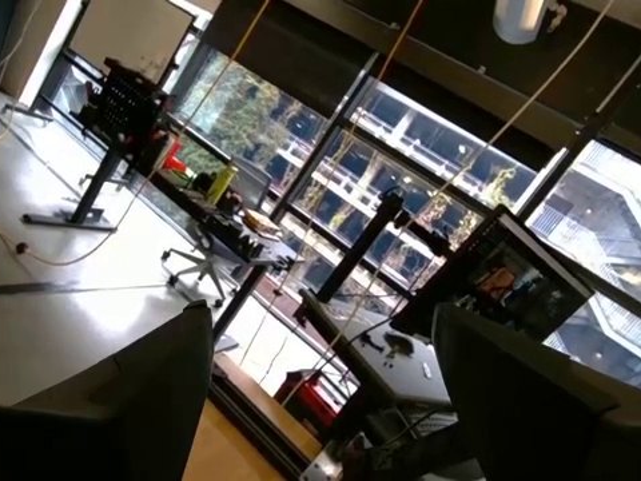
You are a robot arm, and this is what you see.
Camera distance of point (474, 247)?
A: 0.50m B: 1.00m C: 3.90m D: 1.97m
B
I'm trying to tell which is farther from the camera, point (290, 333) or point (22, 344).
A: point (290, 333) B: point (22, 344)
A
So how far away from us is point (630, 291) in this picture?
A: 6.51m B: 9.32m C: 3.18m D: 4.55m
C
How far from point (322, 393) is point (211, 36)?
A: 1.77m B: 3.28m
B
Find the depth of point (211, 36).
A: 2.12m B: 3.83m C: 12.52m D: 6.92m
B
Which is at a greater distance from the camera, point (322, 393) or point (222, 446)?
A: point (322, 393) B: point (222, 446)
A
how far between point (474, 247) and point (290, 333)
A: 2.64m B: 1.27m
A
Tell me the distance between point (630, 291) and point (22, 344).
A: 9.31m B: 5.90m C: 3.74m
C
